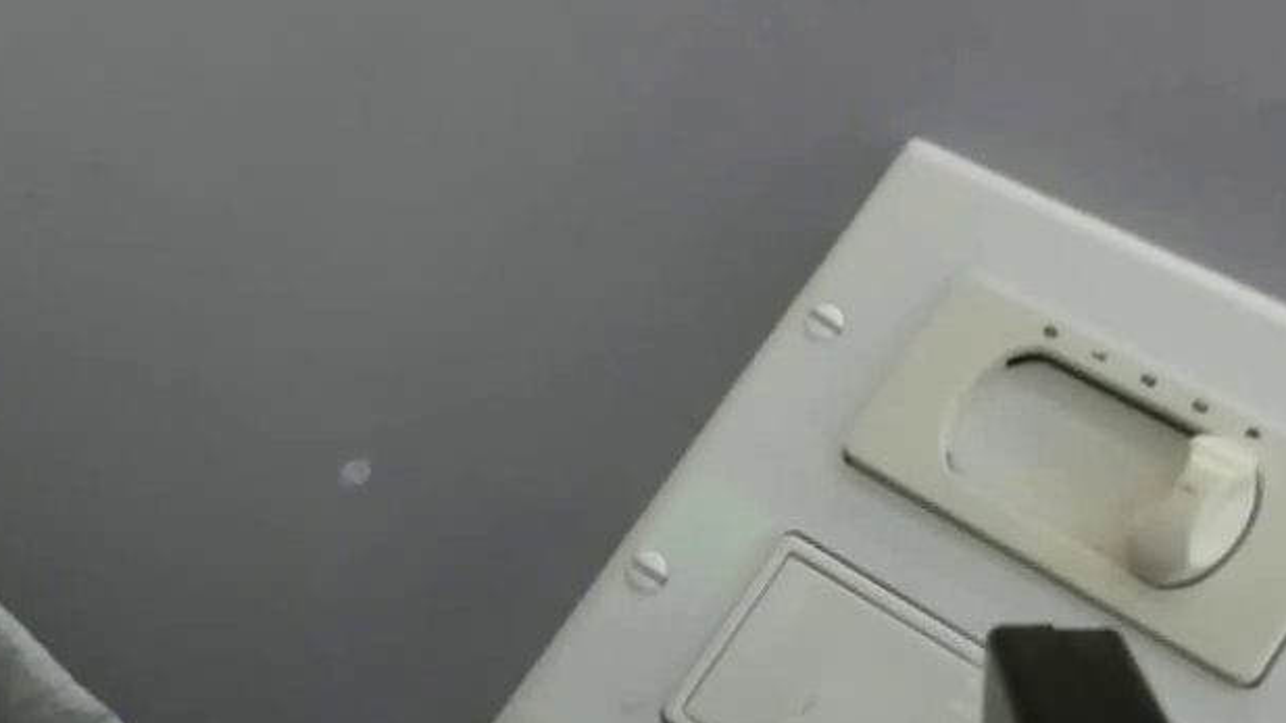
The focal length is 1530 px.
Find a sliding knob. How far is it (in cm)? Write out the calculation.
Position in the image: (1195, 513)
Edge pixels: (1148, 585), (1246, 447)
Size in pixels = sqrt((1246 - 1148)**2 + (585 - 447)**2) = 169 px
Physical size ~ 2.2 cm
Distance = focal length * physical size / size in pixels = 1530 * 2.2 / 169 = 19.9 cm
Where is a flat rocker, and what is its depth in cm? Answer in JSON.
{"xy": [824, 684], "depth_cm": 20.7}
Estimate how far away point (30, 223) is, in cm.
28.1
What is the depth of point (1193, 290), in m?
0.21
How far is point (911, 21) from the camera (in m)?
0.25
